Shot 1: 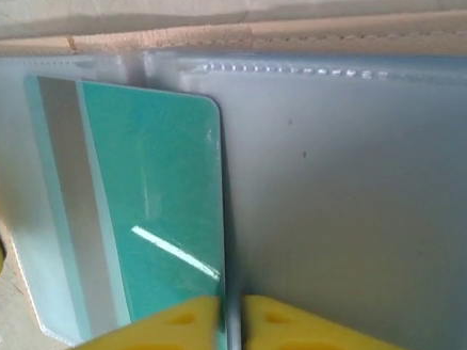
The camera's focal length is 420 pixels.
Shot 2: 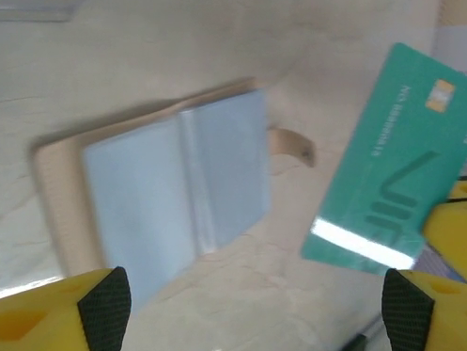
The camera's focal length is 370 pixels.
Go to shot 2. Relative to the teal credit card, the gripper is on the left.
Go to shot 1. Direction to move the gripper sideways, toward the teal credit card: left.
